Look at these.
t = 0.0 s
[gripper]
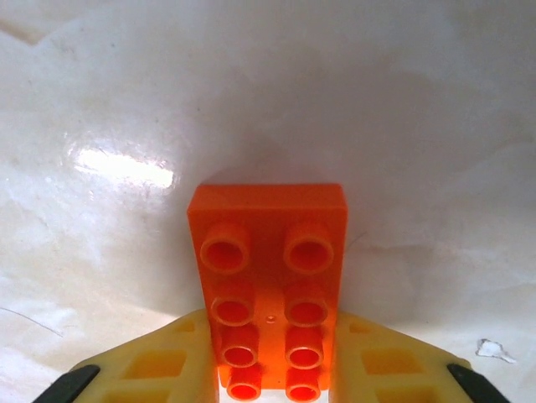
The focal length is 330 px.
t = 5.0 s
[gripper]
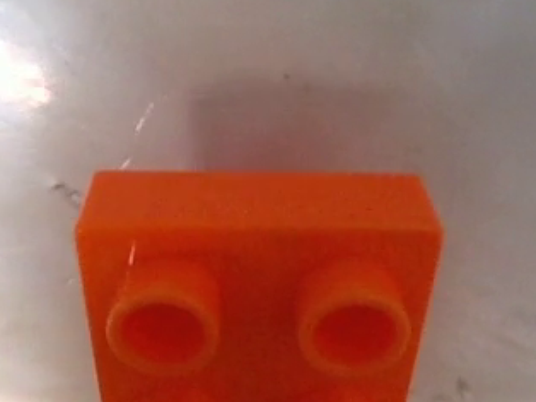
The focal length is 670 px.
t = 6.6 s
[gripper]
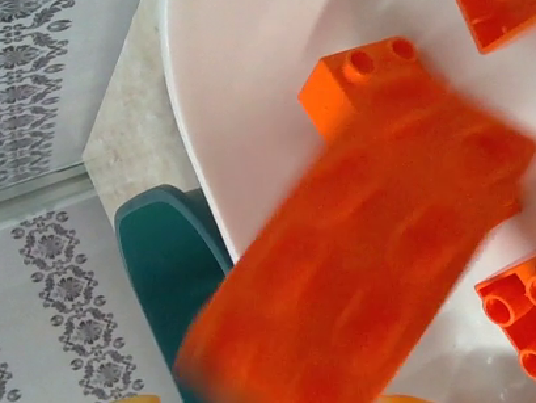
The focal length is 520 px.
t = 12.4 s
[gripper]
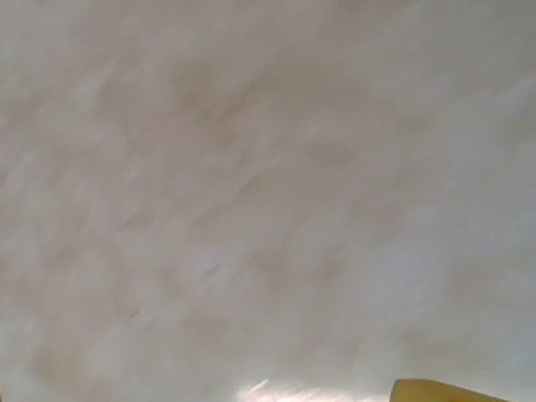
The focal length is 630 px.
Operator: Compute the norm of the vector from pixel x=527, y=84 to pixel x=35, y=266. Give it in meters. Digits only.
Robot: 0.239
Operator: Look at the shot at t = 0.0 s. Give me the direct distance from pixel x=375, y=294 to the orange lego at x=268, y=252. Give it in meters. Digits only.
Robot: 0.036
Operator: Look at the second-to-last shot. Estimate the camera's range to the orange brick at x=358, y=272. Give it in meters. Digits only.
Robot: 0.119
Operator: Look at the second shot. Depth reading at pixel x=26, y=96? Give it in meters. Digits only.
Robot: 0.073
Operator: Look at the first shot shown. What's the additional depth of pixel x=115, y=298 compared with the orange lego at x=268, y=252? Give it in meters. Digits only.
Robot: 0.024
